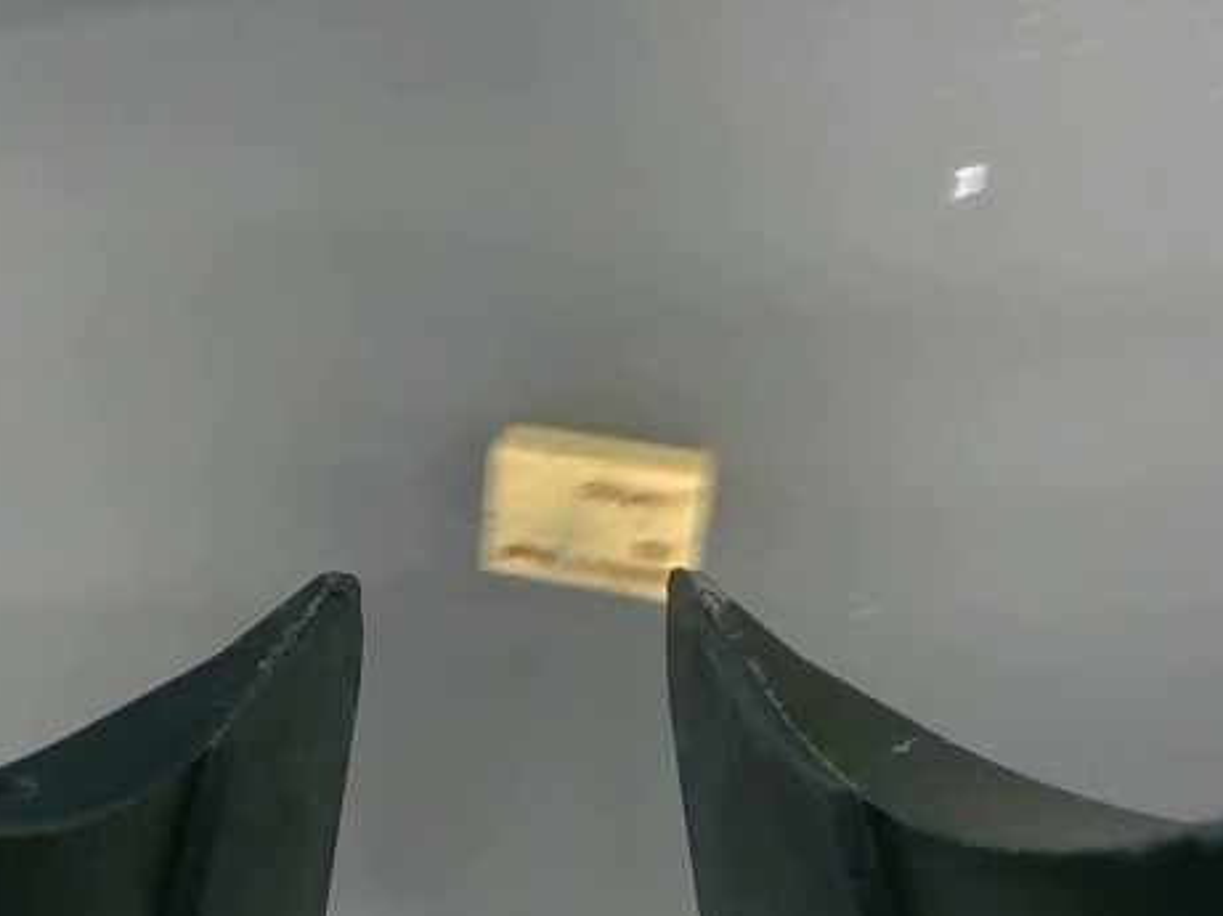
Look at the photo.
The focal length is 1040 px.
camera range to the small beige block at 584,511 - 16.0 centimetres
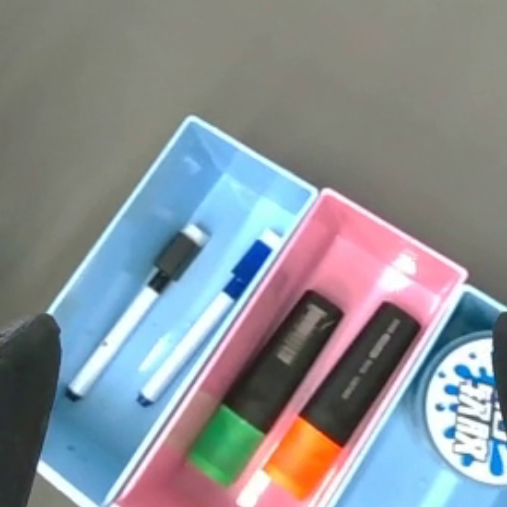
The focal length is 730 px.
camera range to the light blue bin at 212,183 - 40.1 centimetres
